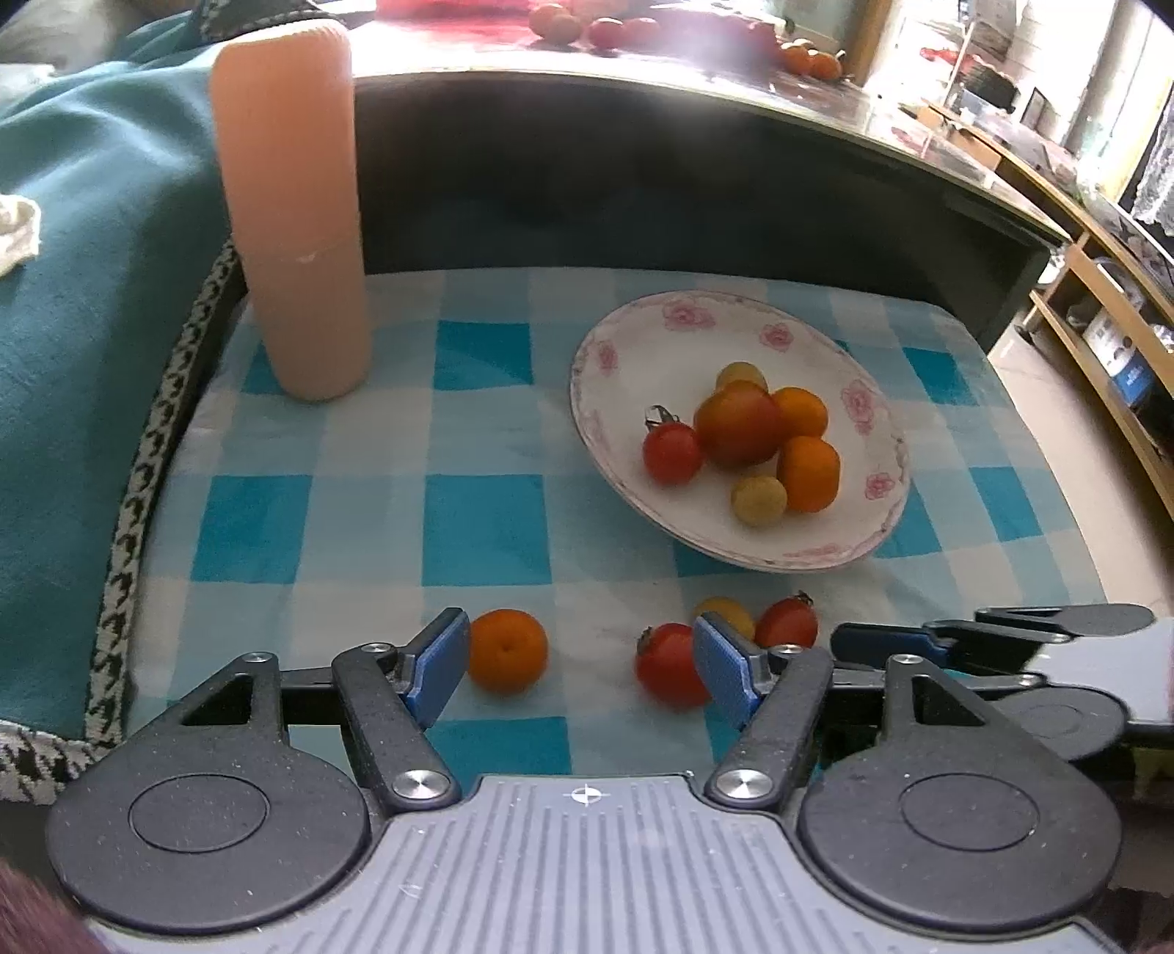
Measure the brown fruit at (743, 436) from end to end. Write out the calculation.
Actual size ≈ 3.9 cm
Edges: (720, 390), (757, 463)
Size in the image = sqrt((757 - 720)^2 + (463 - 390)^2) = 82 px
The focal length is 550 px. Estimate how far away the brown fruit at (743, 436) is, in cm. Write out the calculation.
Depth = focal length * actual size / size in the image = 550 * 3.9 / 82 = 26.2 cm
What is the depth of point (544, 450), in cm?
27.1
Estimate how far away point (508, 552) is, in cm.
23.8
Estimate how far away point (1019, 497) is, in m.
0.300
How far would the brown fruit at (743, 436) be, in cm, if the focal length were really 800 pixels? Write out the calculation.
Depth = focal length * actual size / size in the image = 800 * 3.9 / 82 = 38.0 cm
